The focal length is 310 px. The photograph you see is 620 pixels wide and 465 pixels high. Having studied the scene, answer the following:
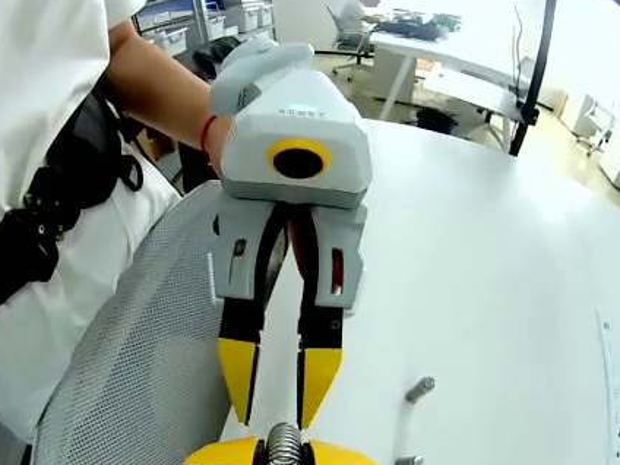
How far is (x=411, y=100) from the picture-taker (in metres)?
2.500

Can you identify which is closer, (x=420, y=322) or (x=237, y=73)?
(x=237, y=73)

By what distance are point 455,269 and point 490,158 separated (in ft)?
1.344

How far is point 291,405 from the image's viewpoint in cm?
29.6

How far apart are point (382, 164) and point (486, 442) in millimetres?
510

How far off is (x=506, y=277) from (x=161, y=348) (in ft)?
1.617

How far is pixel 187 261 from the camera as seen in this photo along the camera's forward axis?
32.7cm

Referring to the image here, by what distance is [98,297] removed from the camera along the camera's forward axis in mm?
196

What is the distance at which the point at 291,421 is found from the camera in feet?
0.929

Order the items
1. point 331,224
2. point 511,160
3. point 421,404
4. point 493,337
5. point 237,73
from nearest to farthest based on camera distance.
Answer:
point 237,73 < point 331,224 < point 421,404 < point 493,337 < point 511,160

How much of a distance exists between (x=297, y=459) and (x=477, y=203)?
57.1 cm

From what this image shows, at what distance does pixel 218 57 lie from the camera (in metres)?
1.034

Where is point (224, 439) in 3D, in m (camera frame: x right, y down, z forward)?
(-0.088, 0.216, 0.265)

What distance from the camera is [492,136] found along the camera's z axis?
2172 millimetres

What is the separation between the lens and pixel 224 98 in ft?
0.460

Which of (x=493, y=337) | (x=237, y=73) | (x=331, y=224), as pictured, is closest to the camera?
(x=237, y=73)

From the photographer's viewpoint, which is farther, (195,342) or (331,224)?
(195,342)

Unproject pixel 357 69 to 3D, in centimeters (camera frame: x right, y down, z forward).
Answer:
(59.1, -193.9, 327.8)

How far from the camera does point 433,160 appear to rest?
2.070ft

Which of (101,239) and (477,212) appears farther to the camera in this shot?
(477,212)

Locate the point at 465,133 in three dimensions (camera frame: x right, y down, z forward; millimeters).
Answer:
(1228, -827, 2163)

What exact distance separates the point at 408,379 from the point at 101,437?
1.084ft

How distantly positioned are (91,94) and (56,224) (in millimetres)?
115
